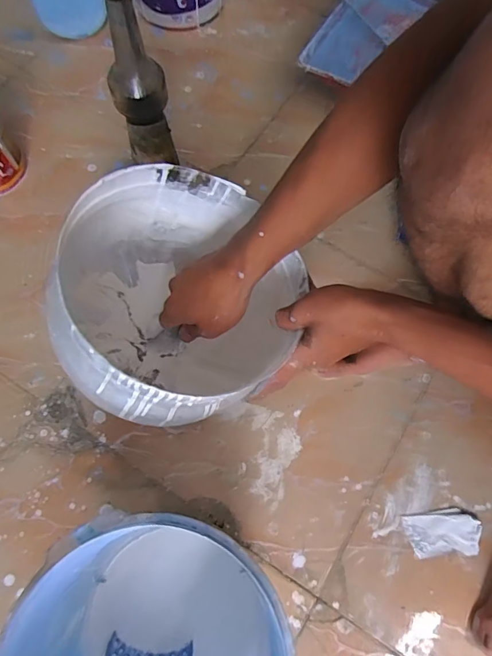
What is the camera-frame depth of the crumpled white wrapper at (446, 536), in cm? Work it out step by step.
Edges: (403, 531), (482, 527)
True size across the line of sight ~ 9.2 cm
Size in pixels = sqrt((482 - 403)**2 + (531 - 527)**2) = 79 px
Focal length ~ 440 px
Distance = focal length * true size / size in pixels = 440 * 9.2 / 79 = 51.2 cm
